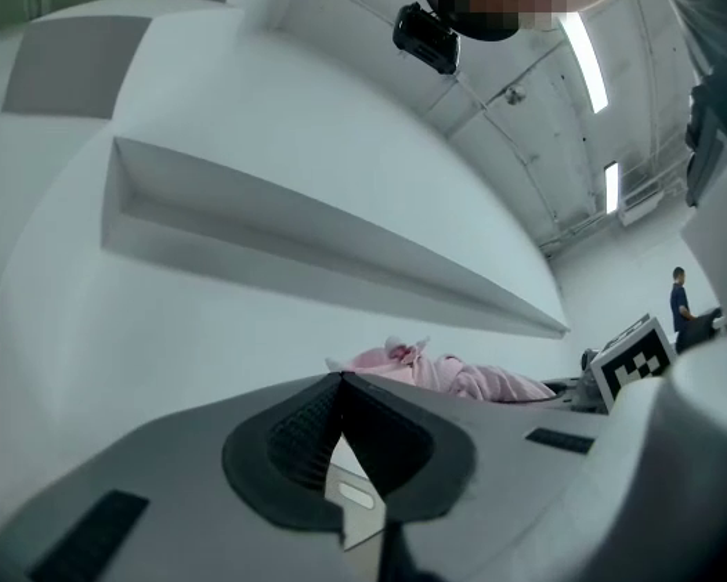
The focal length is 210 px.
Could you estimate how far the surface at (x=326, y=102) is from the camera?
0.558 meters
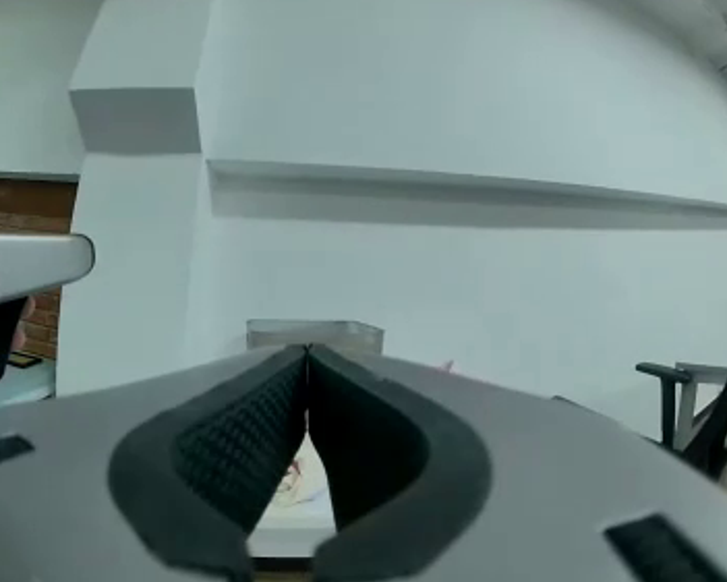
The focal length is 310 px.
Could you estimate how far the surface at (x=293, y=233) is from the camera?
1.022 meters
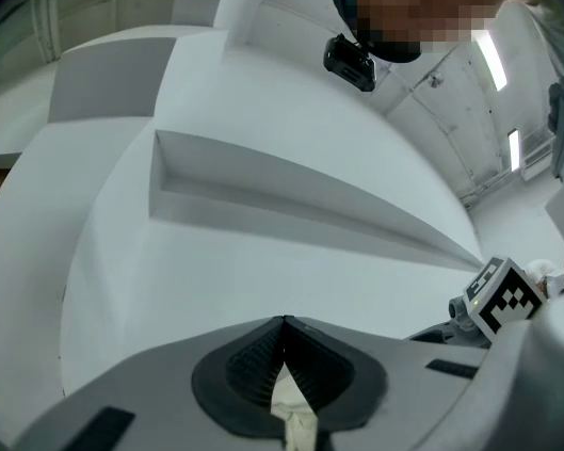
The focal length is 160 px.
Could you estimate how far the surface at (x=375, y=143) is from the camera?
0.774 meters
